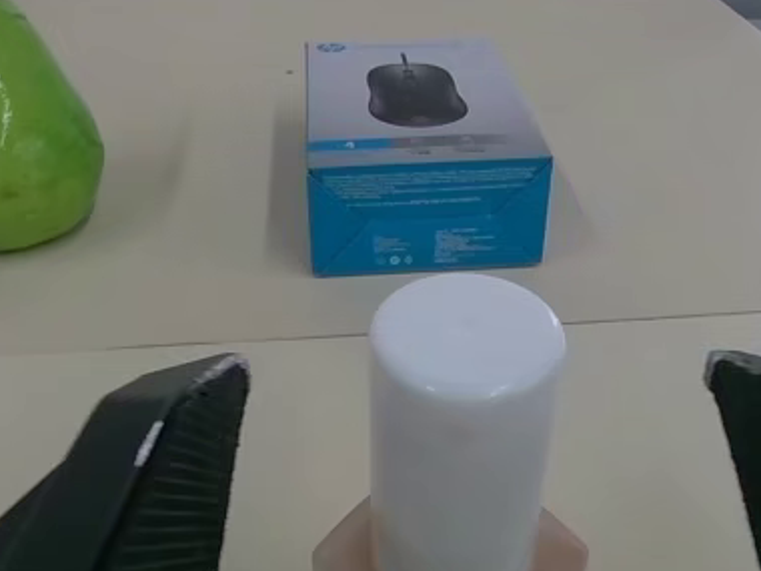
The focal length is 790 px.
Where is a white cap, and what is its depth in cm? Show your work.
Location: (465, 345)
Endpoints: (373, 445), (547, 445)
Size in the image = 547 - 373 = 174 px
True size ≈ 2.2 cm
Distance = focal length * true size / size in the image = 790 * 2.2 / 174 = 10.0 cm
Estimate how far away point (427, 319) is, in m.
0.098
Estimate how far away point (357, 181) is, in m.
0.258
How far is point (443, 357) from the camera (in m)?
0.093
